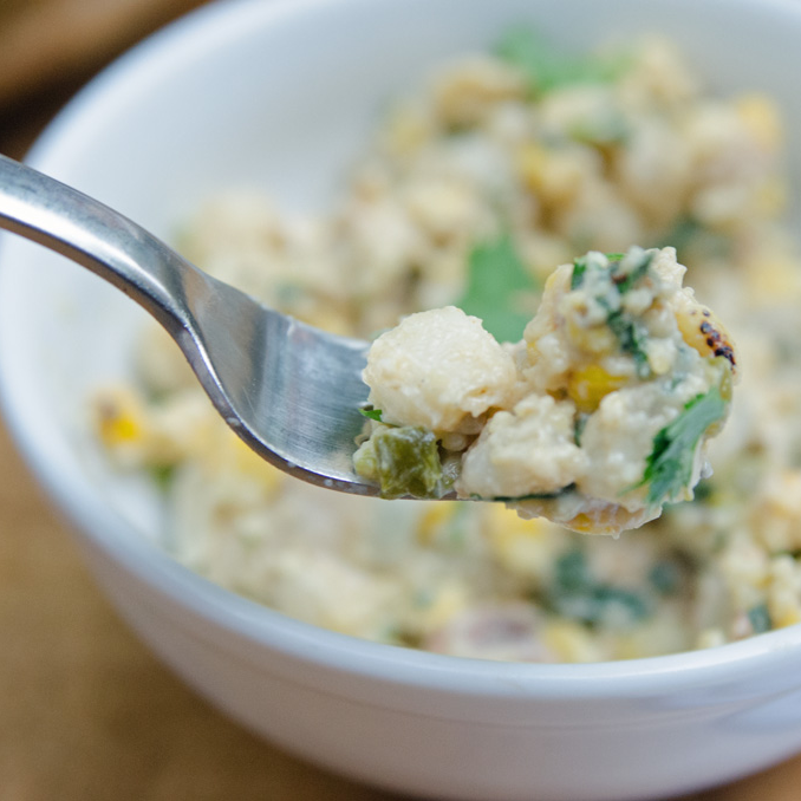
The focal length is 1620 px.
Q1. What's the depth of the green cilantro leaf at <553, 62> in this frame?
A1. 9.7 inches

